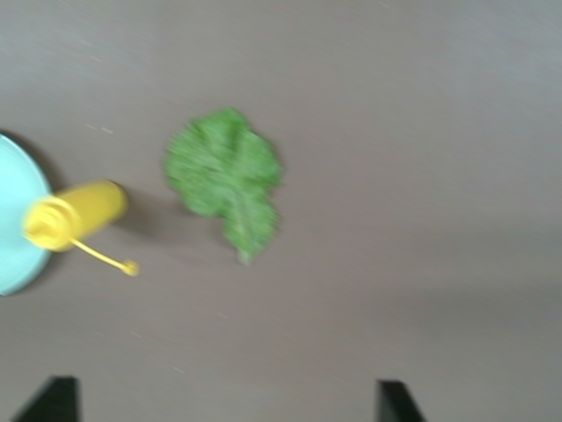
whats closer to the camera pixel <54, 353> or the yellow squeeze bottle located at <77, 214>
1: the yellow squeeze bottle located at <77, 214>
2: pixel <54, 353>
1
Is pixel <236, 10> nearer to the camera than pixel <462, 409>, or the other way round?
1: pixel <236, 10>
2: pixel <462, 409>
1
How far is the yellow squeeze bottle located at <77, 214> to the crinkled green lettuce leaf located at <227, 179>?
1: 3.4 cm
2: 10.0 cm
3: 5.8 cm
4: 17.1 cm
4
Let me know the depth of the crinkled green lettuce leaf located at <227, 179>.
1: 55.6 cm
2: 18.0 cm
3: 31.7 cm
1
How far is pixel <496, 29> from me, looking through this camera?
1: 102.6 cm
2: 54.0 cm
2
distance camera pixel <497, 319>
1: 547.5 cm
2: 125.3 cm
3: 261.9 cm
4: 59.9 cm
4
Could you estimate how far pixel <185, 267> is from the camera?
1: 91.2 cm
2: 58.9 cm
2
